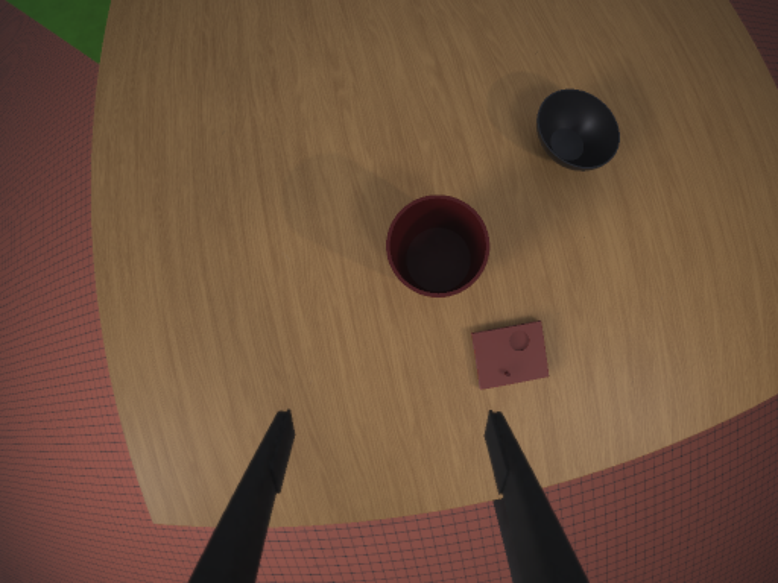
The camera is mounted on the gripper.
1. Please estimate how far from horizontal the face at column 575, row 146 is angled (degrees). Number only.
2
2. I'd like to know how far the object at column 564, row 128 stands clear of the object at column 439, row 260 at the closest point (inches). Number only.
4.4
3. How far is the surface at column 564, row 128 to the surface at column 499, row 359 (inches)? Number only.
10.4
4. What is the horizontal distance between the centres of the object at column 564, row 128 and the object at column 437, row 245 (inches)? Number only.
7.7
